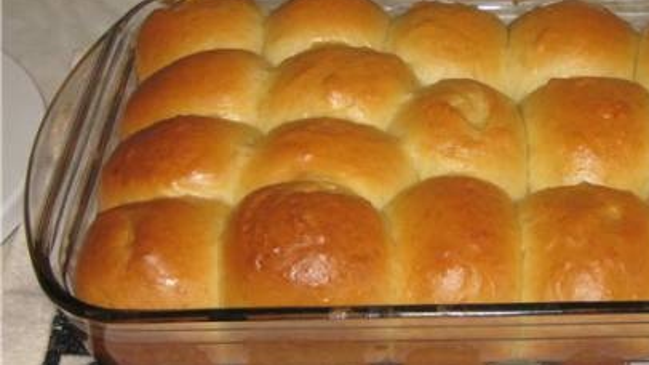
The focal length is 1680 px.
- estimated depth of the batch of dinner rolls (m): 0.780
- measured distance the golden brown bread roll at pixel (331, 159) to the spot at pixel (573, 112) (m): 0.117
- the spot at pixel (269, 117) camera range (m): 0.818
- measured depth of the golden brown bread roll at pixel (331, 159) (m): 0.770
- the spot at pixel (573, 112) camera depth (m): 0.794
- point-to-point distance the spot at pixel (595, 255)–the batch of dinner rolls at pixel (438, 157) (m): 0.093
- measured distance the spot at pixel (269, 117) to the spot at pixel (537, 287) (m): 0.167
